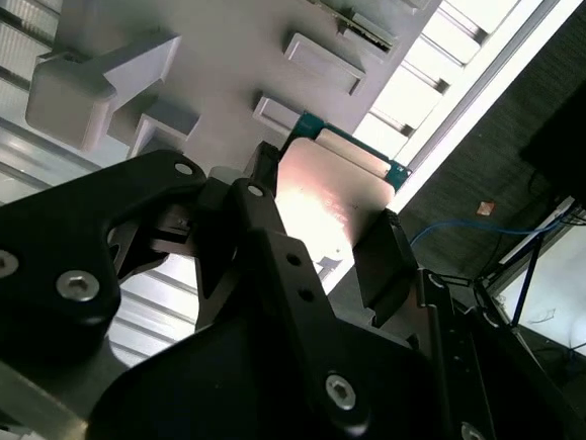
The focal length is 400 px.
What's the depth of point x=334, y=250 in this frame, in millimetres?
Point x=334, y=250 sits about 160 millimetres away.
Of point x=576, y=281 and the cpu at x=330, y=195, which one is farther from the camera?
Point x=576, y=281 is further.
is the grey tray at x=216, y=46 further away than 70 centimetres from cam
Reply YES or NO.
NO
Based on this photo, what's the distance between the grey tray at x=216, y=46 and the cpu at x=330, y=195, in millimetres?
They're about 183 millimetres apart.
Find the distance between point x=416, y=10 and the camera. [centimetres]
Estimated at 26.4 centimetres.
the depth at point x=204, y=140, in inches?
About 12.2 inches.
